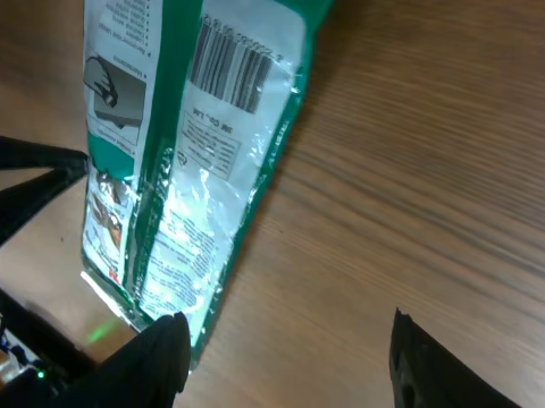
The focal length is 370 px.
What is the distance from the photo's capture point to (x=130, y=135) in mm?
210

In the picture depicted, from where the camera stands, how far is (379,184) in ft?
0.533

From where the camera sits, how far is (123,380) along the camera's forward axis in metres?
0.064

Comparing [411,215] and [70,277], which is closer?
[411,215]

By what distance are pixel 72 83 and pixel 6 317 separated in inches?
14.79

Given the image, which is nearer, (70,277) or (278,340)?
(278,340)

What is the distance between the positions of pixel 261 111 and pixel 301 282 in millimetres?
99

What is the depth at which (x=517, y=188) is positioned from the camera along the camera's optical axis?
0.135 meters

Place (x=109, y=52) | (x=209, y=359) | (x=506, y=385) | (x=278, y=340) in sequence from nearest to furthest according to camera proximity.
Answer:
(x=506, y=385) → (x=109, y=52) → (x=278, y=340) → (x=209, y=359)

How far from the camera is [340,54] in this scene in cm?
15.1

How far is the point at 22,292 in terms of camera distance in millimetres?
464

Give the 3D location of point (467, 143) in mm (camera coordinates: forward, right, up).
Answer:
(138, 74, 23)

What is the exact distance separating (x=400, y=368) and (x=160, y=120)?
6.48 inches

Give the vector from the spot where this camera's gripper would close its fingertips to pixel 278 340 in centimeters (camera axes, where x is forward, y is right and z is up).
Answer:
(14.3, 0.3, -5.4)

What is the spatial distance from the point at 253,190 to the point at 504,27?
0.406 ft

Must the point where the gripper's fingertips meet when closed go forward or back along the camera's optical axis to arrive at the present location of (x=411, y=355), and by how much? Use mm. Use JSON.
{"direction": "back", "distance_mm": 17}

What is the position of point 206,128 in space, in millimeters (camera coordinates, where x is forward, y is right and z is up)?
(183, -33, 37)

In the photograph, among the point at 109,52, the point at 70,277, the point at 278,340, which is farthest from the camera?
the point at 70,277

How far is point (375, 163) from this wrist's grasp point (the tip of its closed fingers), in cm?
9.4

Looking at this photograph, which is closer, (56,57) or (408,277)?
(408,277)

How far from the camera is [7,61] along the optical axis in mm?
284

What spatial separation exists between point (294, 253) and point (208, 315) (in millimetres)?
92

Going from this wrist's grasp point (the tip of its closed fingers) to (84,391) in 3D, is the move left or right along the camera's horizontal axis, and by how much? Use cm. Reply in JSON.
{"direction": "left", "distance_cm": 3.2}

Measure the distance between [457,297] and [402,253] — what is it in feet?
0.100

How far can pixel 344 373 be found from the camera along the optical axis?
21.8cm

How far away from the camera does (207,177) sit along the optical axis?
197 mm

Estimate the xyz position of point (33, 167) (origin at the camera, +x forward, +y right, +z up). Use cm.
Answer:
(21.7, -14.0, 2.2)
